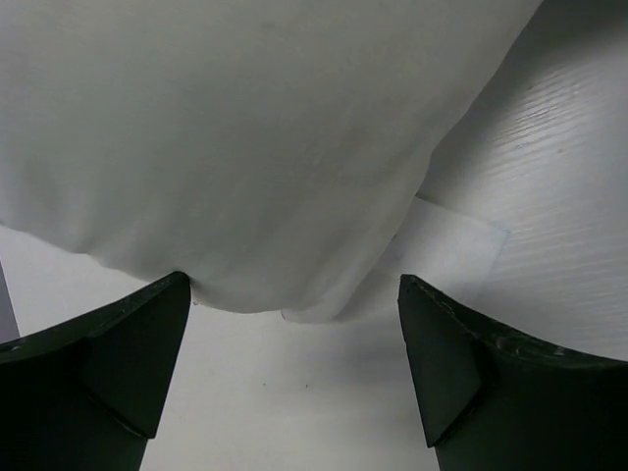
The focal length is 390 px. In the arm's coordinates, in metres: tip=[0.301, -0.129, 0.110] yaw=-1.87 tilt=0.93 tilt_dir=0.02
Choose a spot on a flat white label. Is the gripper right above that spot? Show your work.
Flat white label: at (456, 245)
Where the gripper would land: (301, 279)
Gap right in the image ≈ 0.055 m
Gap up in the image ≈ 0.012 m
Image right, in the arm's axes = (cos(yaw), sin(yaw)) = (cos(-1.87), sin(-1.87)) = (-0.295, -0.956)
Image up, in the arm's axes = (-sin(yaw), cos(yaw)) = (0.956, -0.295)
Move = gap right × image right + gap up × image up = 0.055 × (-0.295, -0.956) + 0.012 × (0.956, -0.295) = (-0.005, -0.056) m
Target = tip + move = (0.301, -0.129) + (-0.005, -0.056) = (0.296, -0.185) m
Length of the move = √((-0.005)² + (-0.056)²) = 0.056 m
Lined up (within 0.02 m)? 0.056 ≥ 0.02, so no
